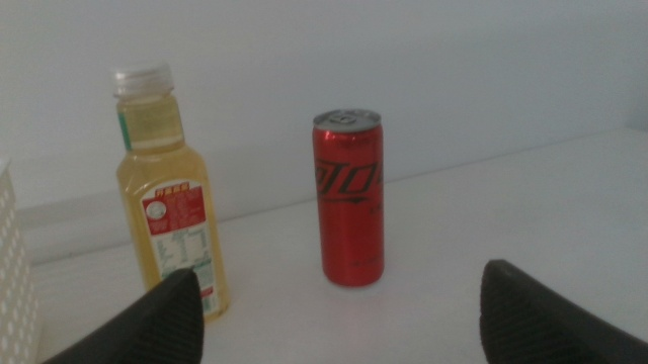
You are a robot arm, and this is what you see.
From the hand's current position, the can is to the right.
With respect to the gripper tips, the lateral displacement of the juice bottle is 11.3cm to the left.
